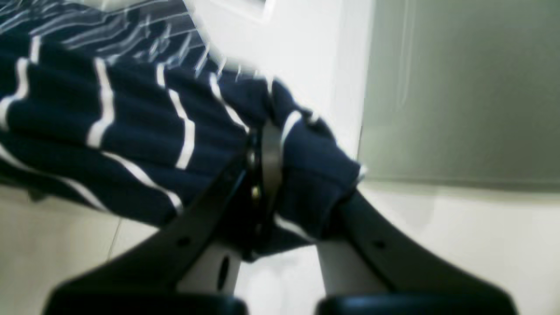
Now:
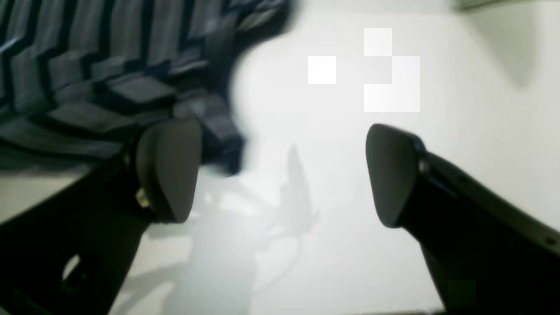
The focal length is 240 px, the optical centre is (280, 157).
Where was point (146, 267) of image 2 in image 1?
out of view
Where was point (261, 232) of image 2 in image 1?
out of view
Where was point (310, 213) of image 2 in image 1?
out of view
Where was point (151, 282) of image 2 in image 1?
out of view
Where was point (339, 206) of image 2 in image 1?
out of view
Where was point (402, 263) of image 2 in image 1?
out of view
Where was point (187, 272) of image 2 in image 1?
out of view
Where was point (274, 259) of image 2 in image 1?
out of view
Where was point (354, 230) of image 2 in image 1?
out of view
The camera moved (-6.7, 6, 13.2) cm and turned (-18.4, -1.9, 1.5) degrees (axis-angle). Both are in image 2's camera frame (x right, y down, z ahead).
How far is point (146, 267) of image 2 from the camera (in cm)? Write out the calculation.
Same point in image 1: out of view, so can't triangulate
Depth ~ 24.1 cm
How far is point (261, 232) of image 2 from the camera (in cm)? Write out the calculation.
Same point in image 1: out of view, so can't triangulate
Depth ~ 26.6 cm
